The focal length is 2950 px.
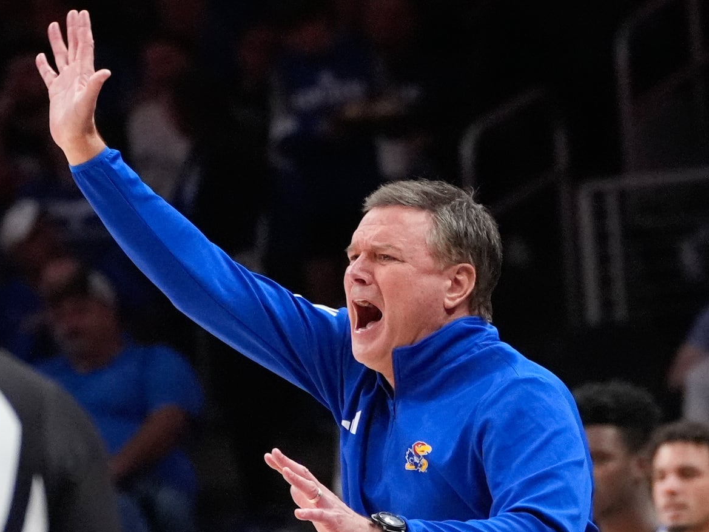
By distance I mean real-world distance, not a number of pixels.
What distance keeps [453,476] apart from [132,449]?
294 inches

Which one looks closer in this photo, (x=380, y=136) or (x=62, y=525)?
(x=62, y=525)

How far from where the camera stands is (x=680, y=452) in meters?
9.63

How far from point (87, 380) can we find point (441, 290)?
7470mm

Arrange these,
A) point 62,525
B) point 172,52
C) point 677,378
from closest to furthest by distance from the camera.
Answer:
1. point 62,525
2. point 677,378
3. point 172,52

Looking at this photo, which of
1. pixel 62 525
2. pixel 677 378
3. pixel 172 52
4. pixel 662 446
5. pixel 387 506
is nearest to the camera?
pixel 62 525

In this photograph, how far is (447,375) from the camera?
645 cm

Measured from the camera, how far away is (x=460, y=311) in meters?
6.72

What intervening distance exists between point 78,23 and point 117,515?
2672 millimetres

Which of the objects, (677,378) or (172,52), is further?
(172,52)

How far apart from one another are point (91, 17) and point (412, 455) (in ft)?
40.7

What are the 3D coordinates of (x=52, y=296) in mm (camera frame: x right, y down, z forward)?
(-1488, 152, 14508)

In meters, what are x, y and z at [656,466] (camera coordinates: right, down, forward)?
(1.00, 0.66, 9.71)

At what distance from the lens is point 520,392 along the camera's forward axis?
6.11 meters

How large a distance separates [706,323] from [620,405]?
408 centimetres

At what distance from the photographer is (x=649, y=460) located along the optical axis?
991 centimetres

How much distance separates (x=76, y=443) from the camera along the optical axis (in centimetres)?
449

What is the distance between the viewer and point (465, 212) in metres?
6.78

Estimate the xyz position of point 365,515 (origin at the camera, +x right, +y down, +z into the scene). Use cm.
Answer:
(2, 54, 641)

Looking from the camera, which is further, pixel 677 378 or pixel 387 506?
pixel 677 378

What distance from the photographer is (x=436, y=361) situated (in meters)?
6.50

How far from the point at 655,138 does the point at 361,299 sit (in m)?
10.3

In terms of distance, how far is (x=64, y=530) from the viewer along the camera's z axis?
4429mm
